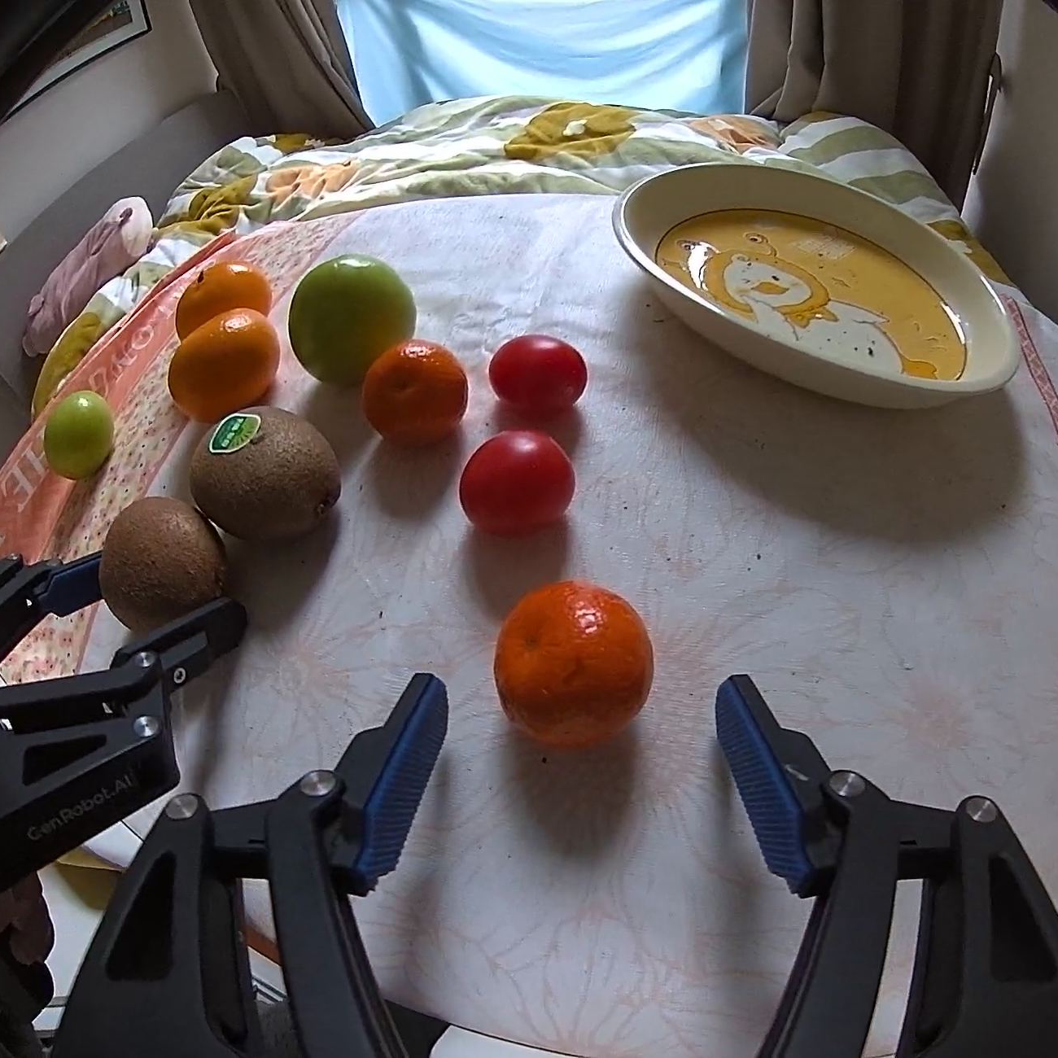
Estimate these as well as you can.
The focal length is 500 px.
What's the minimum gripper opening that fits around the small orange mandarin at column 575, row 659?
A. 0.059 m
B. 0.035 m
B
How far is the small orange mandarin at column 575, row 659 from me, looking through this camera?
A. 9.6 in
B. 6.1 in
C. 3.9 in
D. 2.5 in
C
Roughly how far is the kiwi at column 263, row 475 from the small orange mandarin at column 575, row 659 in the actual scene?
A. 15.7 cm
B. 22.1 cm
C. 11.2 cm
C
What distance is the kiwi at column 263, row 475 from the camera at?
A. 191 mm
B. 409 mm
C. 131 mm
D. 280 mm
C
